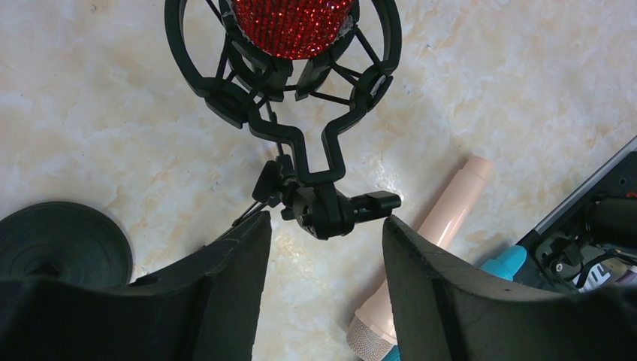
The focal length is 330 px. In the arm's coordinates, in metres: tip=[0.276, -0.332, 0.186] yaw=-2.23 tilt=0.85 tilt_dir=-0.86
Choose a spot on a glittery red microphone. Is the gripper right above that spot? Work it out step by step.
Glittery red microphone: at (291, 28)
Going straight down, the gripper lands at: (323, 222)
Gap right in the image ≈ -0.019 m
Gap up in the image ≈ 0.072 m
Image right, in the arm's axes = (cos(yaw), sin(yaw)) = (cos(-2.23), sin(-2.23)) = (-0.612, -0.790)
Image up, in the arm's axes = (-sin(yaw), cos(yaw)) = (0.790, -0.612)
Move = gap right · image right + gap up · image up = -0.019 · (-0.612, -0.790) + 0.072 · (0.790, -0.612) = (0.069, -0.029) m
Goal = tip + move = (0.276, -0.332) + (0.069, -0.029) = (0.345, -0.361) m
Distance to move = √(0.069² + (-0.029)²) = 0.075 m
Lined up (within 0.02 m)? 0.075 ≥ 0.02, so no
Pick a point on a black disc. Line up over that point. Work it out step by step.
Black disc: at (62, 242)
Going straight down, the gripper lands at: (323, 222)
Gap right in the image ≈ -0.182 m
Gap up in the image ≈ -0.036 m
Image right, in the arm's axes = (cos(yaw), sin(yaw)) = (cos(-2.23), sin(-2.23)) = (-0.612, -0.790)
Image up, in the arm's axes = (-sin(yaw), cos(yaw)) = (0.790, -0.612)
Move = gap right · image right + gap up · image up = -0.182 · (-0.612, -0.790) + (-0.036) · (0.790, -0.612) = (0.083, 0.166) m
Goal = tip + move = (0.276, -0.332) + (0.083, 0.166) = (0.359, -0.166) m
Distance to move = √(0.083² + 0.166²) = 0.186 m
Lined up to begin with (within 0.02 m)? 0.186 ≥ 0.02, so no
